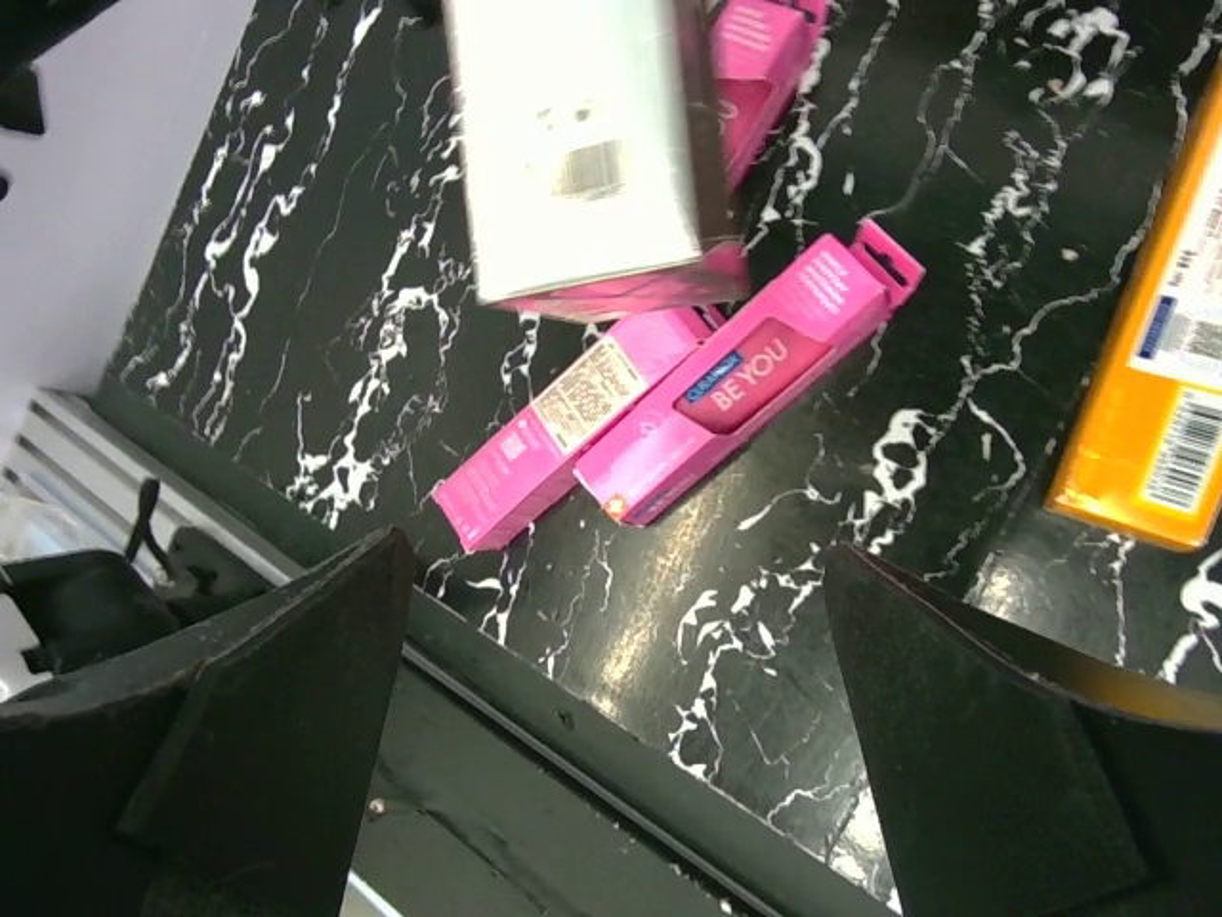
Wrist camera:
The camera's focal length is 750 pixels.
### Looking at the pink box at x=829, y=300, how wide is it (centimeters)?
4.7 cm

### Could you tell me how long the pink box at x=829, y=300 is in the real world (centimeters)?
17.7 cm

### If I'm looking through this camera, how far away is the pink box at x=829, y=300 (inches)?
12.9 in

